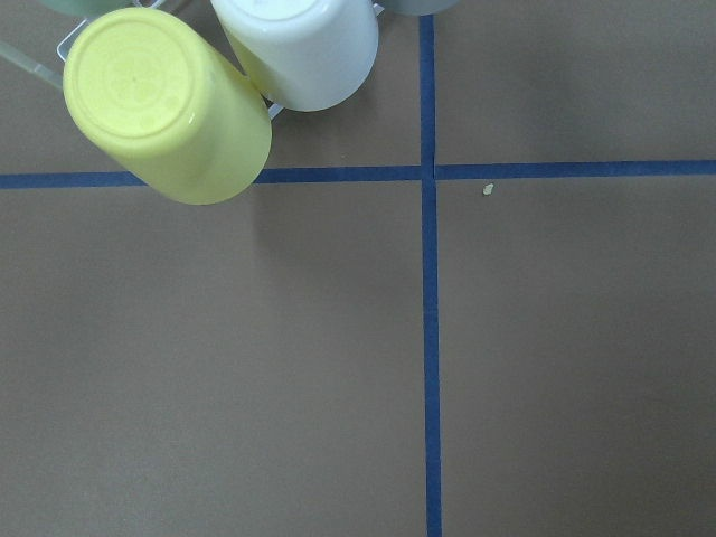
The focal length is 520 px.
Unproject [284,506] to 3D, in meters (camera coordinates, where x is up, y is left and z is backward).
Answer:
(-0.157, 0.050, -0.349)

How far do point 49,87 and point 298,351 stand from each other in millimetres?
246

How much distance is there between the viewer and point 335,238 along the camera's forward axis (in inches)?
13.66

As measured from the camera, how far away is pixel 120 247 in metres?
0.35

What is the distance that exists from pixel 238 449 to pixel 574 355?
232 mm

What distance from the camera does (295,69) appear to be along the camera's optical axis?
223mm

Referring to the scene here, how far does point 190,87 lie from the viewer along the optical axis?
0.632 feet

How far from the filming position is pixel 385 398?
13.65 inches

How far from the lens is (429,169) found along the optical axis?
34.5cm

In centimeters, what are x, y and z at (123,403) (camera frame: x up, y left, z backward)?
(-8.9, 15.9, -35.2)

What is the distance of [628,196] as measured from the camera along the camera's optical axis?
0.34m

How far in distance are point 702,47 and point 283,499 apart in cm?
40.8

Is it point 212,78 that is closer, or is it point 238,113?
point 212,78

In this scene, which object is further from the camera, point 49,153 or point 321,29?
point 49,153

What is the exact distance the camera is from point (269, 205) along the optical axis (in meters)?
0.35

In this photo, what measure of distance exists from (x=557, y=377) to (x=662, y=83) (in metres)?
0.20

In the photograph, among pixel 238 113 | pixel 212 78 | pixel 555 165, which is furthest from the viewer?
pixel 555 165

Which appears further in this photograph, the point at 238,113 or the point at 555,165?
the point at 555,165

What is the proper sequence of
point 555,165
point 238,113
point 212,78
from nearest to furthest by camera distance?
1. point 212,78
2. point 238,113
3. point 555,165

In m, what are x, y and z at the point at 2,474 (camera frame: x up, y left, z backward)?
(-0.140, 0.244, -0.354)

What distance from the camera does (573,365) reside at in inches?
13.50

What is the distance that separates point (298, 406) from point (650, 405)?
23.3cm

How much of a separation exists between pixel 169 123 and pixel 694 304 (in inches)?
13.17
